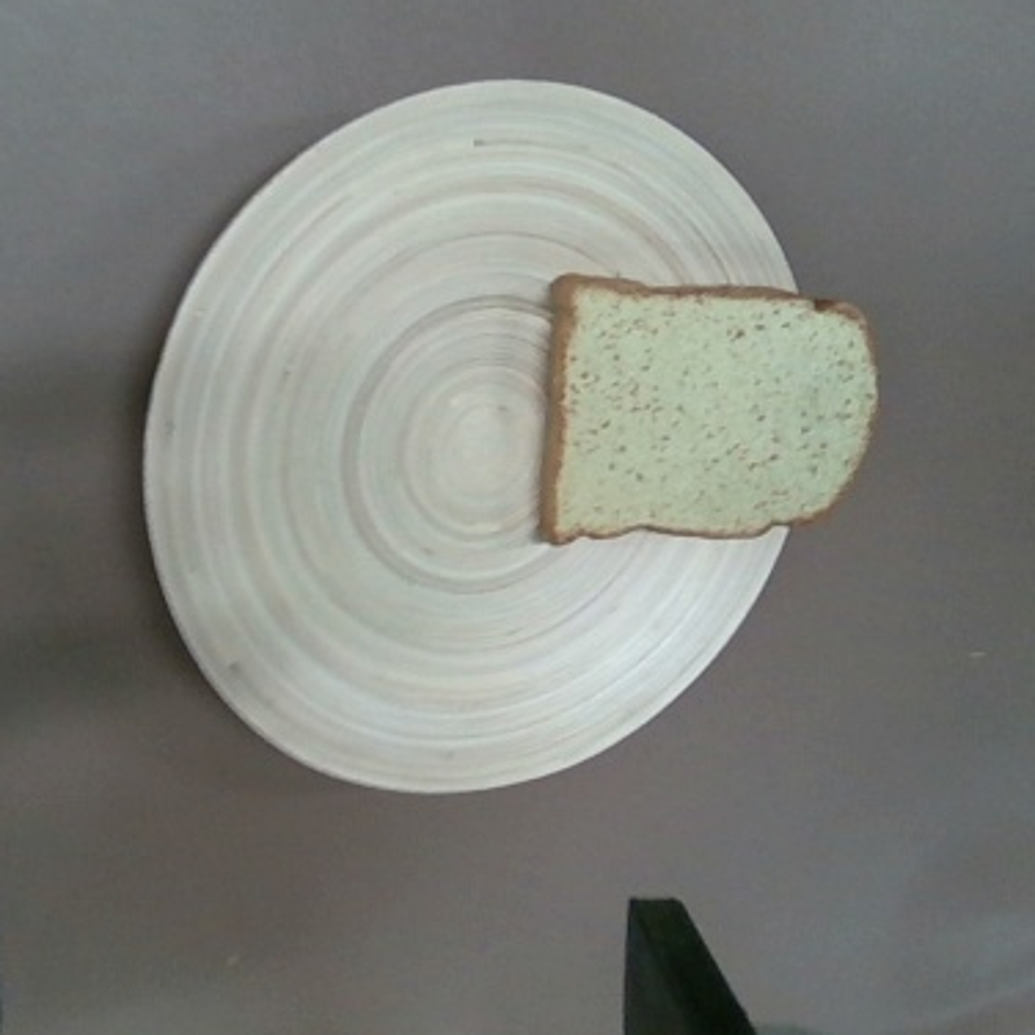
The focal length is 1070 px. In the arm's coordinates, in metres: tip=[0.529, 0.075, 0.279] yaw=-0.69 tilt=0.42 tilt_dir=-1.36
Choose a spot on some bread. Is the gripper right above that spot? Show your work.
Bread: pixel (708, 408)
Where the gripper would land: (113, 447)
Error right in the picture ≈ 0.246 m
Error up in the picture ≈ 0.001 m
Picture right, in the arm's axes = (cos(yaw), sin(yaw)) = (cos(-0.69), sin(-0.69)) = (0.771, -0.637)
Picture up, in the arm's axes = (-sin(yaw), cos(yaw)) = (0.637, 0.771)
Move = error right × picture right + error up × picture up = 0.246 × (0.771, -0.637) + 0.001 × (0.637, 0.771) = (0.190, -0.156) m
Target = tip + move = (0.529, 0.075) + (0.190, -0.156) = (0.719, -0.081) m
Length of the move = √(0.190² + (-0.156)²) = 0.246 m
Lined up (within 0.02 m)? 0.246 ≥ 0.02, so no
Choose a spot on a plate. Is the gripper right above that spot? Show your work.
Plate: pixel (370, 598)
Where the gripper would land: (113, 447)
Error right in the picture ≈ 0.099 m
Error up in the picture ≈ -0.075 m
Picture right, in the arm's axes = (cos(yaw), sin(yaw)) = (cos(-0.69), sin(-0.69)) = (0.771, -0.637)
Picture up, in the arm's axes = (-sin(yaw), cos(yaw)) = (0.637, 0.771)
Move = error right × picture right + error up × picture up = 0.099 × (0.771, -0.637) + (-0.075) × (0.637, 0.771) = (0.029, -0.121) m
Target = tip + move = (0.529, 0.075) + (0.029, -0.121) = (0.558, -0.046) m
Length of the move = √(0.029² + (-0.121)²) = 0.124 m
Lined up (within 0.02 m)? 0.124 ≥ 0.02, so no
